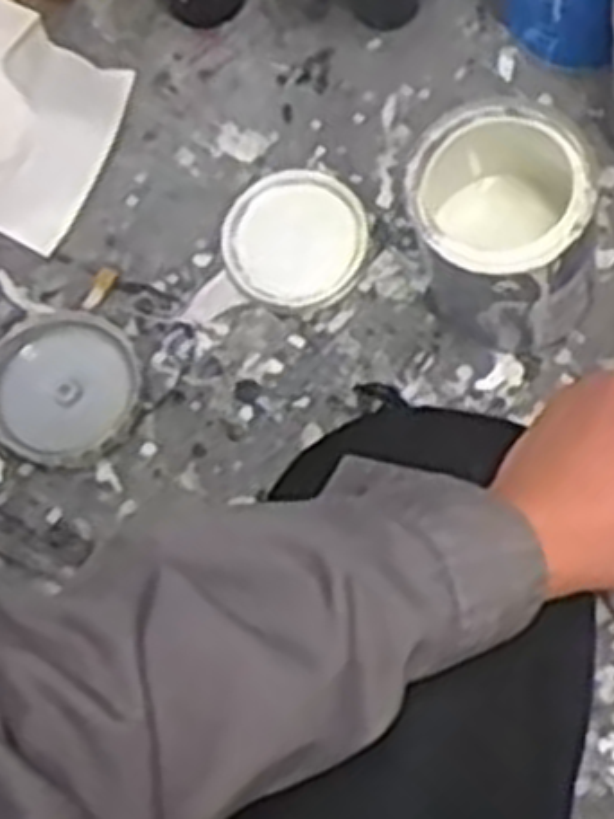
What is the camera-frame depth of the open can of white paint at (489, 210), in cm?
86.0
